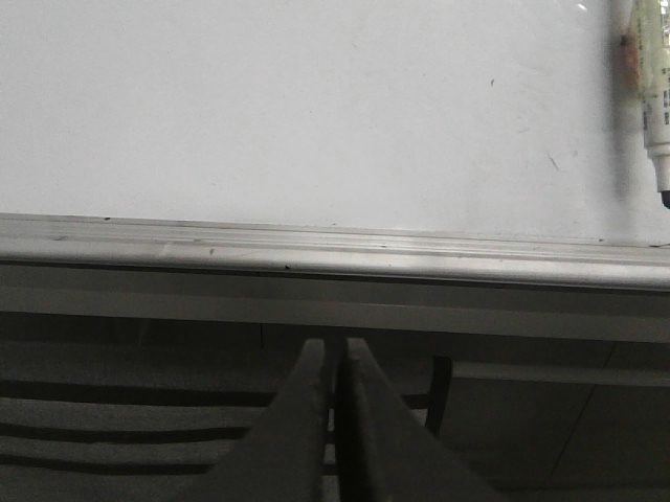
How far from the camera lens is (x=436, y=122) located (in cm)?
22.7

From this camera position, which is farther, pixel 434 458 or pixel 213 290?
pixel 213 290

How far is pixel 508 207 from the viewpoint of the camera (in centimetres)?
22.7

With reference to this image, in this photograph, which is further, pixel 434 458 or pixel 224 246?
pixel 224 246

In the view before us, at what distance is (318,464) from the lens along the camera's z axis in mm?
70

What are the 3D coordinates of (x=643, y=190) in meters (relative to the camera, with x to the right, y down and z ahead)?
(0.133, -0.017, 0.226)

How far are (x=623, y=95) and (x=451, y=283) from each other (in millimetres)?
110

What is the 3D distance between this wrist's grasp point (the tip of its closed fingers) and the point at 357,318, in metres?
0.12

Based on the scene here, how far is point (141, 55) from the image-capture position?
0.23 metres

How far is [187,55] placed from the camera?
22.8 cm

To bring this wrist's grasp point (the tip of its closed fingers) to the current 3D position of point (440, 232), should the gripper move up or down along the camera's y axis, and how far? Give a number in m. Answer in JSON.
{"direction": "up", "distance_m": 0.032}

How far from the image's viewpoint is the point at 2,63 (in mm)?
228

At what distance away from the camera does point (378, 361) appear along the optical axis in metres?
0.28

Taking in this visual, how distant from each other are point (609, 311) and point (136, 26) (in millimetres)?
244

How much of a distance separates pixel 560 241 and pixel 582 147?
41 mm

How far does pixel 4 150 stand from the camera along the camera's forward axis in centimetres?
23.0

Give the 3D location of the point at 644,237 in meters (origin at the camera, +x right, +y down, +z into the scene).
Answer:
(0.134, 0.003, 0.227)

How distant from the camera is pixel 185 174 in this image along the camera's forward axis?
22.9 centimetres

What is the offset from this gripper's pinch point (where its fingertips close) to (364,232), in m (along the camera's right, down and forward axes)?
(0.013, -0.032, 0.112)

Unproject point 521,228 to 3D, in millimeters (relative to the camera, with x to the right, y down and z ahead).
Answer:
(82, -1, 227)

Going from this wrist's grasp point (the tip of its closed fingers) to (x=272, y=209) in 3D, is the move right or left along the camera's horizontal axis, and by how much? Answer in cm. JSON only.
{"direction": "left", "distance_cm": 2.7}

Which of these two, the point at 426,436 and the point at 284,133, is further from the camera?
the point at 284,133

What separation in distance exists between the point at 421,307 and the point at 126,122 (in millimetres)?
155

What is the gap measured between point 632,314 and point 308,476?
217mm
